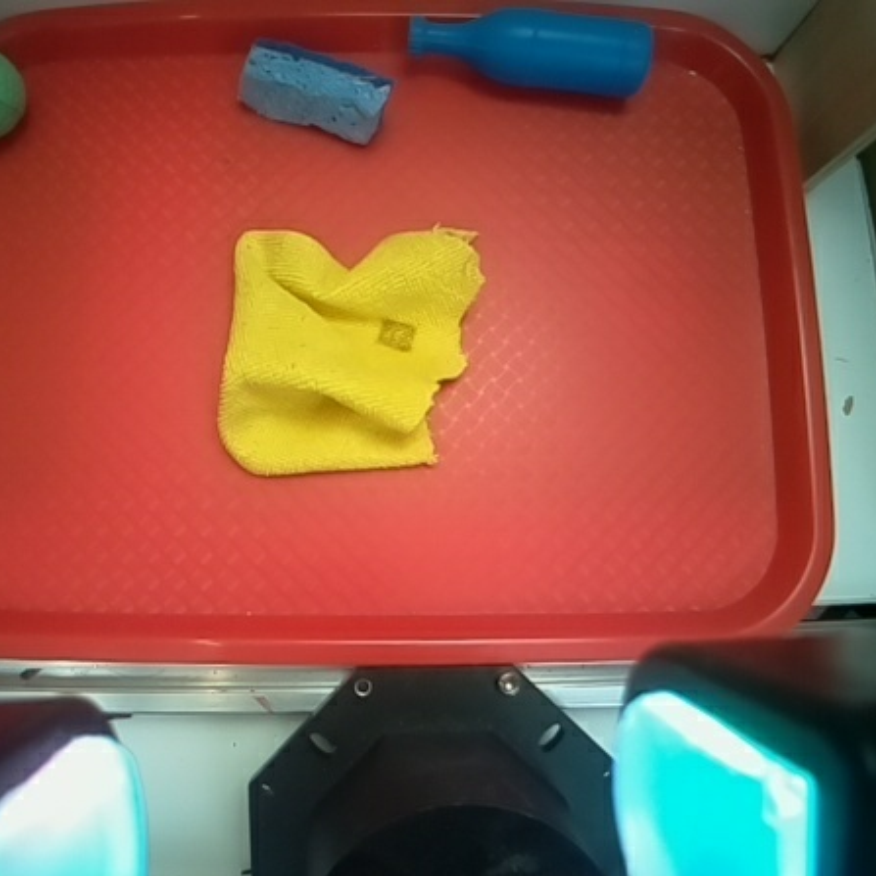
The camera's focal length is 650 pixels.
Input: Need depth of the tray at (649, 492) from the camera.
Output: about 29 cm
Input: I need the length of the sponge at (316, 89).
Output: about 7 cm
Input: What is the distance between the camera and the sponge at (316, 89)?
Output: about 29 cm
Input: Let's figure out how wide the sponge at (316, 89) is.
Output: about 3 cm
